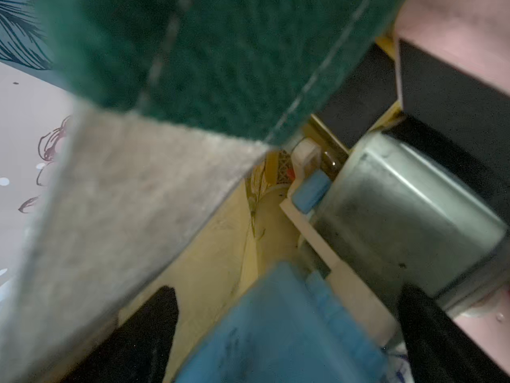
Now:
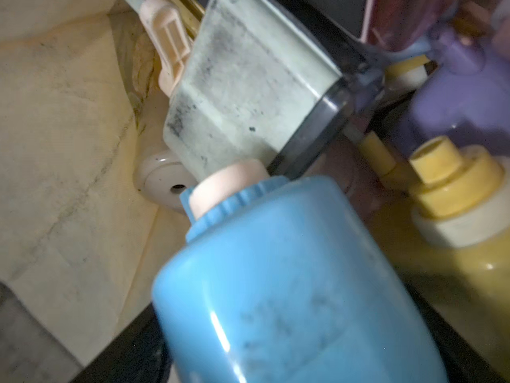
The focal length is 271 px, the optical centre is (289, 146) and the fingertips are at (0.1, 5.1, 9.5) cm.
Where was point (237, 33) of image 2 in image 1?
[389, 183]
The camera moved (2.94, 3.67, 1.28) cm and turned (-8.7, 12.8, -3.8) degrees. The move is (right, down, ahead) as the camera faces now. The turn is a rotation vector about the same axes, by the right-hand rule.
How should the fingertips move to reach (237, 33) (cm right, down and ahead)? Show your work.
Match in image 1: (389, 183)
Lens distortion: small, but non-square pixels can throw off triangulation
Depth ≈ 8.3 cm
Right of the camera ≈ -1.6 cm
Down from the camera ≈ -3.2 cm
Offset = (right, down, depth) − fingertips = (-1.6, -3.2, 8.3) − (0.1, 5.1, 9.5) = (-1.7, -8.3, -1.2) cm
Between the fingers? no
